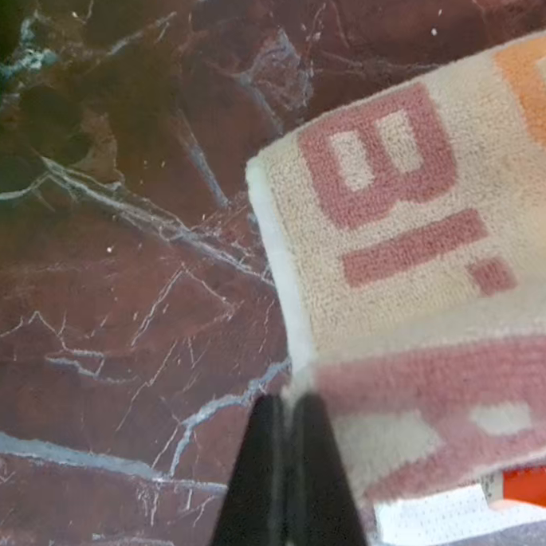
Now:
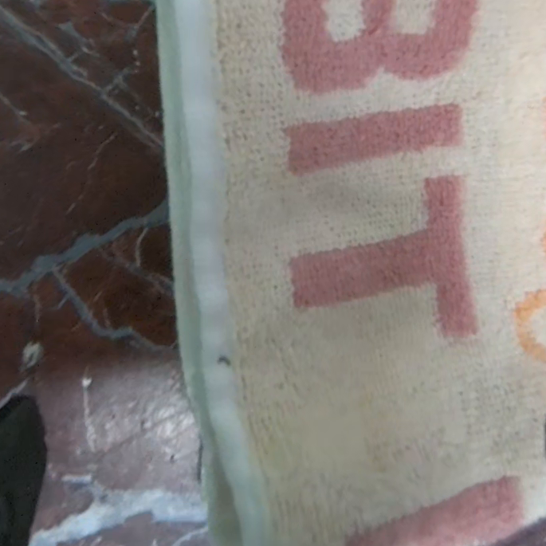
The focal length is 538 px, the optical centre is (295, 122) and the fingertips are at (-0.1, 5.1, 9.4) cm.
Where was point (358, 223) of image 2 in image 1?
[420, 311]
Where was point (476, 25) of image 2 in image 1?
[454, 149]
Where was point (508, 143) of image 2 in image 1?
[532, 224]
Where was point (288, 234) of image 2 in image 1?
[361, 328]
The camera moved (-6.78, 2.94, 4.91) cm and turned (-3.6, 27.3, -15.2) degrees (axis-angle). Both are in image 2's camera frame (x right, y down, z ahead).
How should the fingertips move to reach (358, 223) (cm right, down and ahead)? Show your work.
Match in image 1: (420, 311)
Lens distortion: small
Corrected for the turn = (420, 311) rotated by (3.6, -27.3, 15.2) degrees = (111, 269)
Parallax in x = 111 - 358 = -247 px
Pixels from centre = 111 - 295 = -184 px
Depth = (focal length * move right - pixels from centre * move ahead) / parallax = (538 * (-6.78) - (-184) * 4.91) / (-247) = (-3647.64 - (-903.44)) / (-247) = -2744.2 / (-247) = 11.1 cm
Right of the camera ≈ 1.3 cm
Down from the camera ≈ 1.9 cm
Offset = (right, down, depth) - fingertips = (1.3, 1.9, 11.1) - (-0.1, 5.1, 9.4) = (1.4, -3.2, 1.7) cm
If I closed now, would that point be between the fingertips? no
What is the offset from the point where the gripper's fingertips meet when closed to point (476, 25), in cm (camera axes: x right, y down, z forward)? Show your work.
Match in image 1: (454, 149)
Lens distortion: small
Corrected for the turn = (454, 149) rotated by (3.6, -27.3, 15.2) degrees = (187, 121)
Parallax in x = 187 - 476 = -289 px
Pixels from centre = 187 - 295 = -108 px
Depth = (focal length * move right - pixels from centre * move ahead) / parallax = (538 * (-6.78) - (-108) * 4.91) / (-289) = (-3647.64 - (-530.28)) / (-289) = -3117.36 / (-289) = 10.8 cm
Right of the camera ≈ 3.6 cm
Down from the camera ≈ -1.8 cm
Offset = (right, down, depth) - fingertips = (3.6, -1.8, 10.8) - (-0.1, 5.1, 9.4) = (3.7, -6.9, 1.4) cm
If I closed now, would that point be between the fingertips? no
